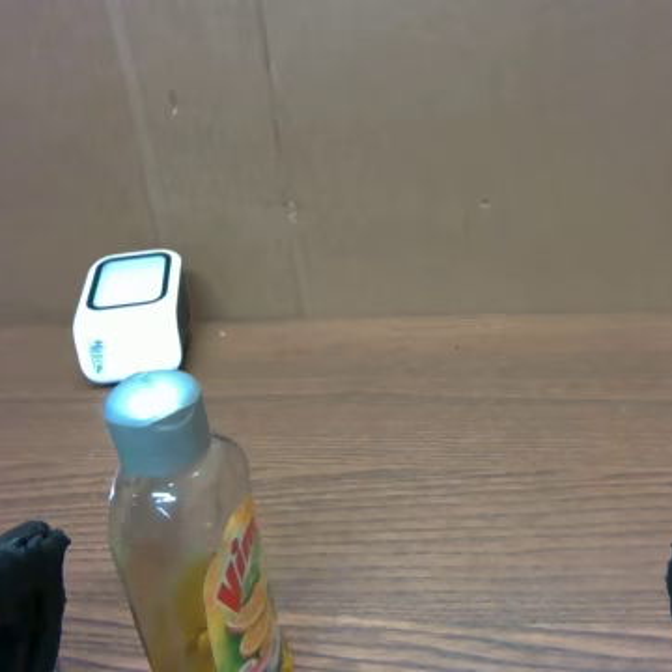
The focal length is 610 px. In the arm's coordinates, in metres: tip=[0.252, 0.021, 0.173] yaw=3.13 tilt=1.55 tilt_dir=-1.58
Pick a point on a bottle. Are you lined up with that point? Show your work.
Bottle: at (185, 542)
Spot straight below the gripper: below the picture
Offset right in the picture ≈ -0.071 m
Offset up in the picture ≈ 0.081 m
Picture right, in the arm's axes = (cos(yaw), sin(yaw)) = (cos(3.13), sin(3.13)) = (-1.000, 0.012)
Picture up, in the arm's axes = (-sin(yaw), cos(yaw)) = (-0.012, -1.000)
Move = offset right · picture right + offset up · picture up = -0.071 · (-1.000, 0.012) + 0.081 · (-0.012, -1.000) = (0.070, -0.082) m
Target = tip + move = (0.252, 0.021) + (0.070, -0.082) = (0.322, -0.061) m
Distance to move = √(0.070² + (-0.082)²) = 0.108 m
Lined up (within 0.02 m)? 0.108 ≥ 0.02, so no
